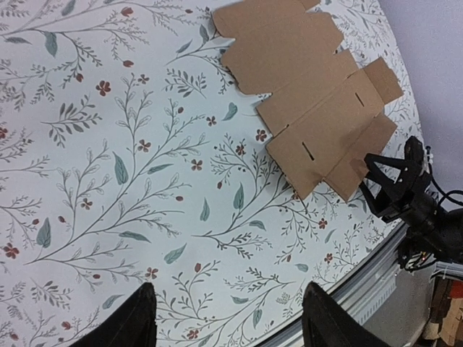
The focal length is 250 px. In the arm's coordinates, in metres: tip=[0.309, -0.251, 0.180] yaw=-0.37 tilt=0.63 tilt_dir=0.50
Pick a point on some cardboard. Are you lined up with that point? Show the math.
Cardboard: at (325, 119)
Spot straight below the gripper: (159, 223)
Offset right in the picture ≈ 0.249 m
Offset up in the picture ≈ 0.141 m
Picture right, in the arm's axes = (cos(yaw), sin(yaw)) = (cos(-0.37), sin(-0.37)) = (0.932, -0.362)
Picture up, in the arm's axes = (-sin(yaw), cos(yaw)) = (0.362, 0.932)
Move = offset right * picture right + offset up * picture up = 0.249 * (0.932, -0.362) + 0.141 * (0.362, 0.932) = (0.283, 0.041) m
Goal = tip + move = (0.309, -0.251) + (0.283, 0.041) = (0.592, -0.210) m
Distance to move = sqrt(0.283^2 + 0.041^2) = 0.286 m
Lined up (within 0.02 m)? 0.286 >= 0.02, so no
